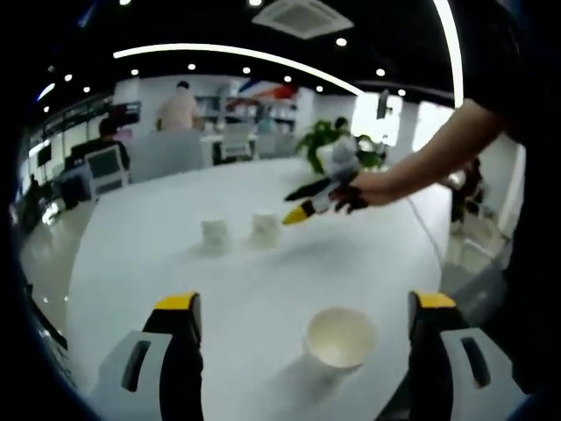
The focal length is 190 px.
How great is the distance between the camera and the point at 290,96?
17.340ft

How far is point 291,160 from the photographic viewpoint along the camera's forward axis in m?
1.339

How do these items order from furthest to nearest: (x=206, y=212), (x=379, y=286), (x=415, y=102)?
1. (x=415, y=102)
2. (x=206, y=212)
3. (x=379, y=286)

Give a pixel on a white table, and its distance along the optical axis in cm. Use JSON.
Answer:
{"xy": [263, 289], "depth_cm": 31.6}

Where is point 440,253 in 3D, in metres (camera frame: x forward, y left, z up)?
(0.455, -0.437, -0.118)

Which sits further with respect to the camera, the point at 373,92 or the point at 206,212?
the point at 373,92

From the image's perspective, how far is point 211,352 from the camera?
191mm

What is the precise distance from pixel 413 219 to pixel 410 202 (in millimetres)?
237

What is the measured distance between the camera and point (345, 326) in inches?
6.08

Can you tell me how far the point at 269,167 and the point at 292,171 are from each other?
0.143 metres

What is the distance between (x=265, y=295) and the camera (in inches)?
12.03

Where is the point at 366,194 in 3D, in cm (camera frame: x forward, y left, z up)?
(34.6, -12.9, 4.2)

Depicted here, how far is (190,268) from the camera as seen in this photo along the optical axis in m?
0.326

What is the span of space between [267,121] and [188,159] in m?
3.147

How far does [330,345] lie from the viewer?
0.444 feet

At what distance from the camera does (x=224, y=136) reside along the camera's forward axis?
8.230 feet

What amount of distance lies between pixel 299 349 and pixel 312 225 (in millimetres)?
359

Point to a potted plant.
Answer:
(337, 140)

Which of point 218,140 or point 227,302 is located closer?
point 227,302
